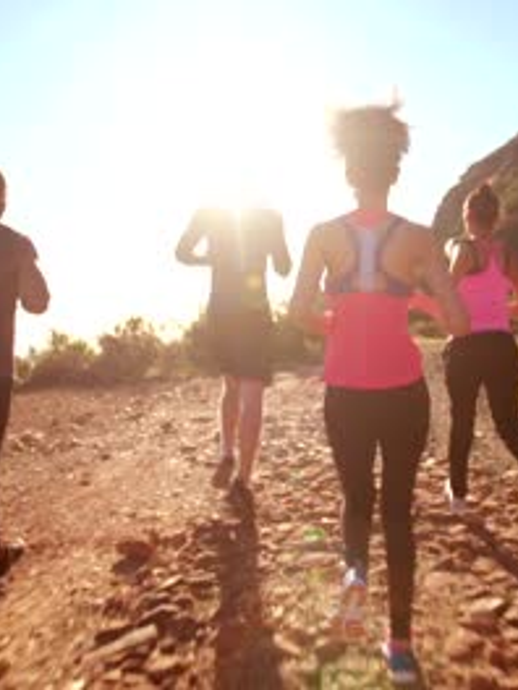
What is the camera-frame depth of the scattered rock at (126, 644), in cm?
311.9
